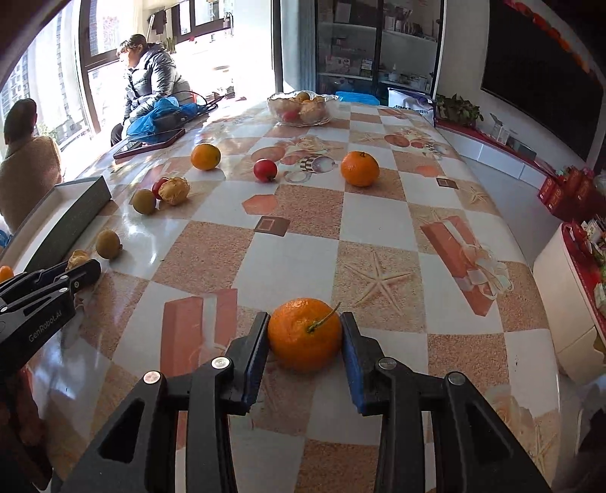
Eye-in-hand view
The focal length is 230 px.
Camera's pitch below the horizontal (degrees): 47°
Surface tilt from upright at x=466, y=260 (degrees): 87°
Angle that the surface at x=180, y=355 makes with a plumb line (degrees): 90°
